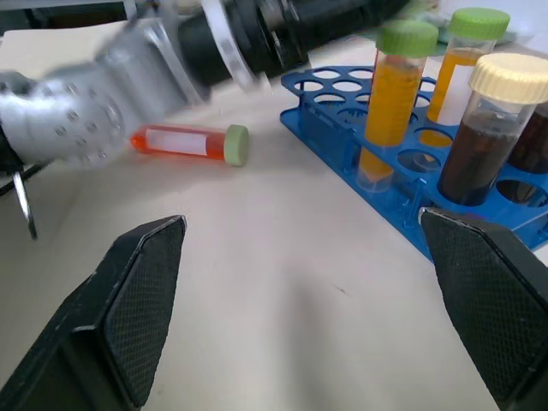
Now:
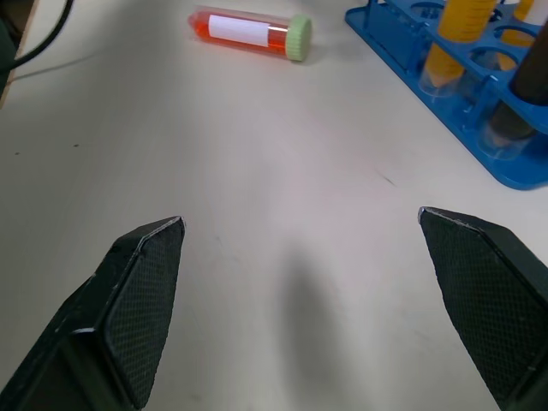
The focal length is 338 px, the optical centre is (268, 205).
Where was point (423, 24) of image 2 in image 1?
[351, 130]
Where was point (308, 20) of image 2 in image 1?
[244, 131]
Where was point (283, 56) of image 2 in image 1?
[223, 162]
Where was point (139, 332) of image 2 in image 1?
on the gripper
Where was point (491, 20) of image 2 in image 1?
[409, 123]
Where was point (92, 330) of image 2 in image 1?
on the gripper
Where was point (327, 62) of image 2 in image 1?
[267, 165]
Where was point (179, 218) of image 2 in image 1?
on the gripper
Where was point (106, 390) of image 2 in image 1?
on the gripper
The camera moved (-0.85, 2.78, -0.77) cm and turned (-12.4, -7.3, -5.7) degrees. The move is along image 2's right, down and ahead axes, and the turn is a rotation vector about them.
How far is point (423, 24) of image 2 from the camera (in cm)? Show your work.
In image 1: (351, 130)
Lens distortion: small
Corrected for the turn = (351, 130) rotated by (12.4, 7.3, 5.7) degrees = (419, 55)
Shift in y = 55 - 24 = 31 px
Pixels from centre = 55 - 205 = -150 px
Depth = (focal length * move down - pixels from centre * move ahead) / shift = (338 * 2.78 - (-150) * (-0.77)) / 31 = (939.64 - 115.5) / 31 = 824.14 / 31 = 26.6 cm
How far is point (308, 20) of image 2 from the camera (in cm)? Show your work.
In image 1: (244, 131)
Lens distortion: small
Corrected for the turn = (244, 131) rotated by (12.4, 7.3, 5.7) degrees = (299, 49)
Shift in y = 49 - 20 = 29 px
Pixels from centre = 49 - 205 = -156 px
Depth = (focal length * move down - pixels from centre * move ahead) / shift = (338 * 2.78 - (-156) * (-0.77)) / 29 = (939.64 - 120.12) / 29 = 819.52 / 29 = 28.3 cm
